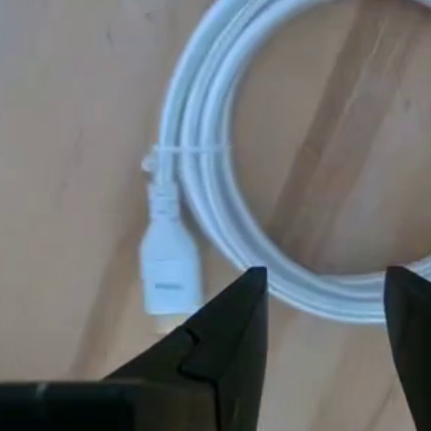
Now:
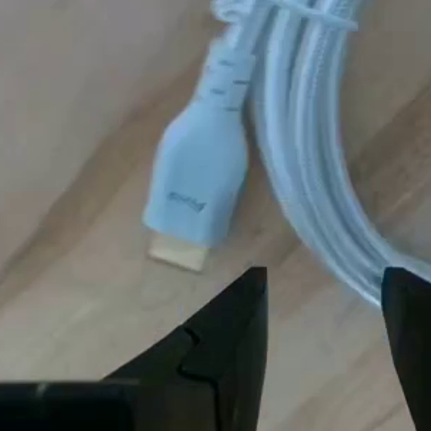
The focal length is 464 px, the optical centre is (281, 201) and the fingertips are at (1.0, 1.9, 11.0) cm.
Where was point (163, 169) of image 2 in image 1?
[147, 271]
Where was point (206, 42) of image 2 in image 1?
[145, 187]
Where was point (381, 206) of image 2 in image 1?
[303, 247]
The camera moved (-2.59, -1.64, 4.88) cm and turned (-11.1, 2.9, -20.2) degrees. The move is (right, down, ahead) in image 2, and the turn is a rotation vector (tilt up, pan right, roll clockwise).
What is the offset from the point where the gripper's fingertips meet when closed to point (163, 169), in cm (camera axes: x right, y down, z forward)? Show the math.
In image 1: (147, 271)
Lens distortion: small
Corrected for the turn = (147, 271) rotated by (11.1, -2.9, 20.2) degrees = (121, 127)
Shift in x = 121 − 163 = -42 px
Pixels from centre = 121 − 281 = -160 px
Depth = (focal length × move right − pixels from centre × move ahead) ÷ shift = (464 × (-2.59) − (-160) × 4.88) ÷ (-42) = (-1201.76 − (-780.8)) ÷ (-42) = -420.96 ÷ (-42) = 10.0 cm
Right of the camera = (x − centre x) × depth ÷ focal length = (163 − 281) × 10.0 ÷ 464 = -2.5 cm
Down from the camera = (y − centre y) × depth ÷ focal length = (169 − 201) × 10.0 ÷ 464 = -0.7 cm
Offset = (right, down, depth) − fingertips = (-2.5, -0.7, 10.0) − (1.0, 1.9, 11.0) = (-3.5, -2.6, -1.0) cm
Would closing now pinch that exact spot? no
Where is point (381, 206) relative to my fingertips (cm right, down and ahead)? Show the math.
In image 1: (303, 247)
Lens distortion: small
Corrected for the turn = (303, 247) rotated by (11.1, -2.9, 20.2) degrees = (278, 159)
Shift in x = 278 − 381 = -103 px
Pixels from centre = 278 − 281 = -3 px
Depth = (focal length × move right − pixels from centre × move ahead) ÷ shift = (464 × (-2.59) − (-3) × 4.88) ÷ (-103) = (-1201.76 − (-14.64)) ÷ (-103) = -1187.12 ÷ (-103) = 11.5 cm
Right of the camera = (x − centre x) × depth ÷ focal length = (381 − 281) × 11.5 ÷ 464 = 2.5 cm
Down from the camera = (y − centre y) × depth ÷ focal length = (206 − 201) × 11.5 ÷ 464 = 0.1 cm
Offset = (right, down, depth) − fingertips = (2.5, 0.1, 11.5) − (1.0, 1.9, 11.0) = (1.5, -1.8, 0.5) cm
Would closing now pinch that exact spot? maybe
